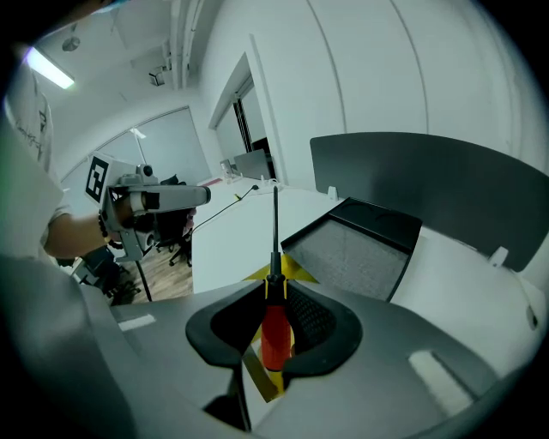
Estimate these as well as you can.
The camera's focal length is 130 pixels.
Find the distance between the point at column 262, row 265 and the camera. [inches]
approximately 12.4in
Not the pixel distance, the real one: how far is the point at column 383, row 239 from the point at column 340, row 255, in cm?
approximately 9.2cm
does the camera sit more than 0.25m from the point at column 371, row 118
yes
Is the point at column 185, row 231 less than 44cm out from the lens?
yes
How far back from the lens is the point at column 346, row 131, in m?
approximately 0.434m
